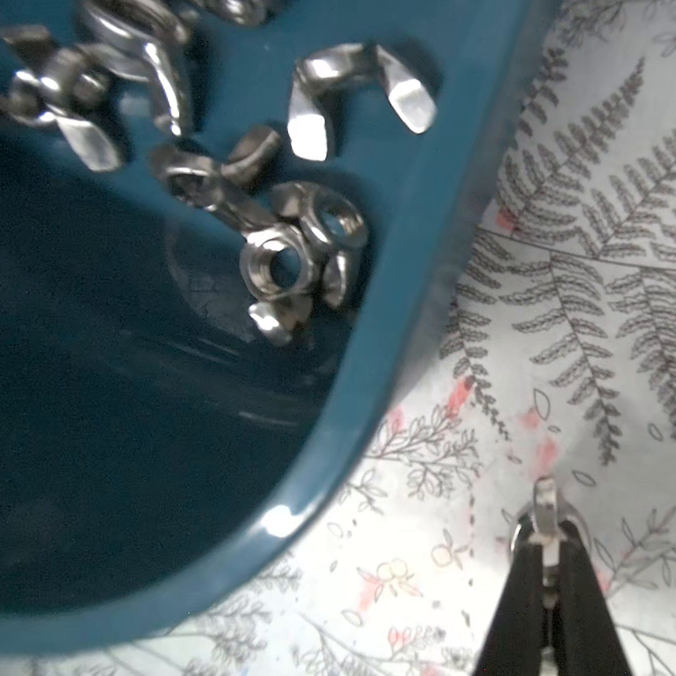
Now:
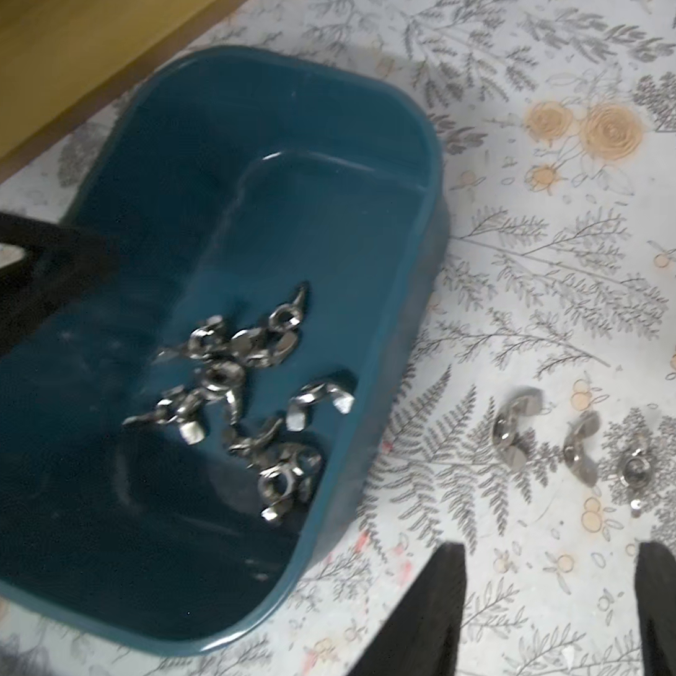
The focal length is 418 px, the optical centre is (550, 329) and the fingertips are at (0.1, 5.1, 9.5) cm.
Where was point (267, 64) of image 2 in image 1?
out of view
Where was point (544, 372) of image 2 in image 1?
out of view
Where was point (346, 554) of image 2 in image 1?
[430, 418]
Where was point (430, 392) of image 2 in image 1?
[598, 115]
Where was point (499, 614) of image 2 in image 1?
out of view
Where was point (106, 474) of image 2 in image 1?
out of view
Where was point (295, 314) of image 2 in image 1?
out of view
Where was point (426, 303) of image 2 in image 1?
out of view
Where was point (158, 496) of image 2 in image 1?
[44, 274]
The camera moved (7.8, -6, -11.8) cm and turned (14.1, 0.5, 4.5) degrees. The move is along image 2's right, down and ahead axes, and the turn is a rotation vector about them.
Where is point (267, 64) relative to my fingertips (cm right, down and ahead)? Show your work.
Same point in image 1: out of view, so can't triangulate
Depth ≈ 21.3 cm
Right of the camera ≈ -14.4 cm
Down from the camera ≈ -12.6 cm
From the fingertips = (right, down, depth) - fingertips = (-14.4, -12.6, 21.3) - (0.1, 5.1, 9.5) = (-14.5, -17.7, 11.8) cm
Is that point where the fingertips would close? no
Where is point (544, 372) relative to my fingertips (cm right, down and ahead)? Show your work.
Same point in image 1: out of view, so can't triangulate
Depth ≈ 24.1 cm
Right of the camera ≈ -0.3 cm
Down from the camera ≈ 2.3 cm
From the fingertips = (right, down, depth) - fingertips = (-0.3, 2.3, 24.1) - (0.1, 5.1, 9.5) = (-0.4, -2.8, 14.6) cm
Is that point where the fingertips would close? no
